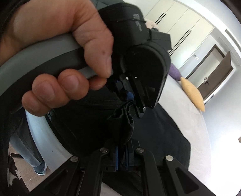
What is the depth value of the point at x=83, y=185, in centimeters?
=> 3.6
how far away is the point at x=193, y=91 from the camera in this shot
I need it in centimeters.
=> 81.3
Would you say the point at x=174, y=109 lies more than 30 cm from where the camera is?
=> yes
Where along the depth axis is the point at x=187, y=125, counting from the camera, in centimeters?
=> 37.7
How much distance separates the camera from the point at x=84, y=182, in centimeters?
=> 3.9
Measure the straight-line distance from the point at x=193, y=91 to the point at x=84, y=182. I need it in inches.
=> 43.7
